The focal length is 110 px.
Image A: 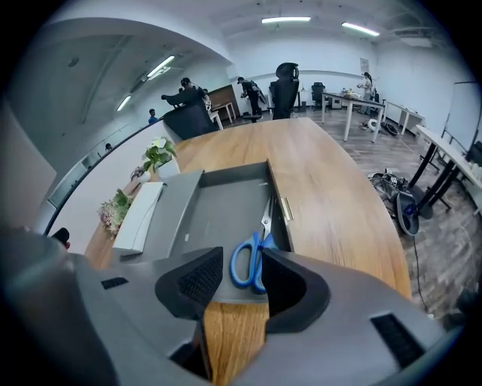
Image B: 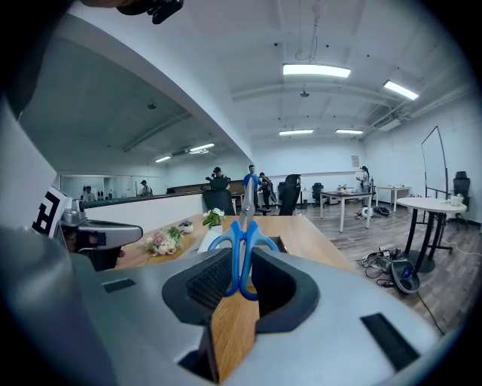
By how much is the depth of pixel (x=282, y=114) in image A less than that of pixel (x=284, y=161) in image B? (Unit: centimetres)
392.1
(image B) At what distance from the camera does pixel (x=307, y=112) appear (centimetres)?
316.8
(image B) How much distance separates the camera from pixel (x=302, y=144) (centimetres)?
464.1
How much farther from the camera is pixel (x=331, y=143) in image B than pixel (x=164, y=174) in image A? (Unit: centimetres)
390.1
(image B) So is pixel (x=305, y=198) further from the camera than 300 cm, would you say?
Yes
